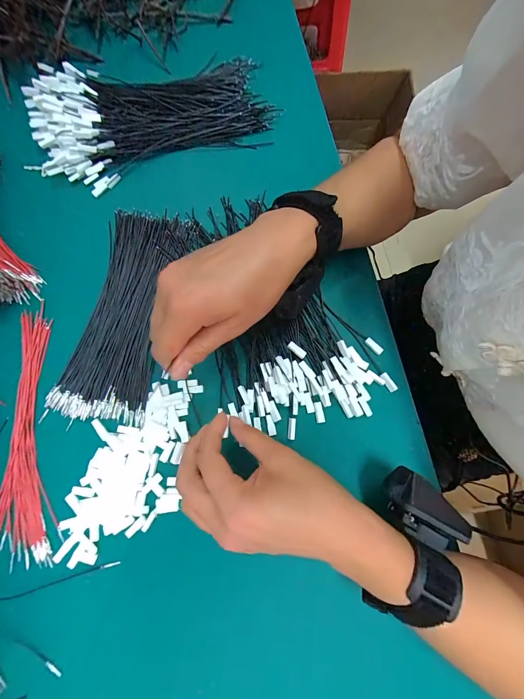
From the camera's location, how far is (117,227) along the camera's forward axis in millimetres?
329

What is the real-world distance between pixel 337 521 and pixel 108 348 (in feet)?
0.834

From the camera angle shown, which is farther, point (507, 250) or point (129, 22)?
point (129, 22)

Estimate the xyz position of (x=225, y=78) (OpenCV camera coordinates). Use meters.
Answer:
(-0.046, -0.336, 0.361)

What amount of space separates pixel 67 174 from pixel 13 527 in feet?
1.213

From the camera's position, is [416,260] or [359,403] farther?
[416,260]

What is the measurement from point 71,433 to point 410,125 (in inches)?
16.54

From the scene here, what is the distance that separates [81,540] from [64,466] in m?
0.065

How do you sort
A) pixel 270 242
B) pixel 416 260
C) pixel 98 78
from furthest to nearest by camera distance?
pixel 416 260 → pixel 98 78 → pixel 270 242

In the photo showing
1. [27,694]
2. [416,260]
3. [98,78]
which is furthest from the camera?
[416,260]

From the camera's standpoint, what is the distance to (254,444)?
0.221 metres

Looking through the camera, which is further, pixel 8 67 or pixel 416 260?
pixel 416 260

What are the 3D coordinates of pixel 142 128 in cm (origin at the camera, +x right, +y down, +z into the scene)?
(-14.1, -26.1, 34.5)

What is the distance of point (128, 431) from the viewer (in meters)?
0.274

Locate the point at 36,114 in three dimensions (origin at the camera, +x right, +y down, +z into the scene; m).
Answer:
(-0.259, -0.270, 0.335)

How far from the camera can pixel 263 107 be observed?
36.2 cm

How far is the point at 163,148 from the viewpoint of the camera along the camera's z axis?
356 mm

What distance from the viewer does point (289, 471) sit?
0.666 feet

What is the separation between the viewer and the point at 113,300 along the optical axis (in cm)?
30.4

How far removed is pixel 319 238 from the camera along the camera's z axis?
0.220 metres

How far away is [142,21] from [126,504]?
1.923 ft

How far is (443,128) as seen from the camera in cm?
22.5

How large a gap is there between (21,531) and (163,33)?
61.2 cm
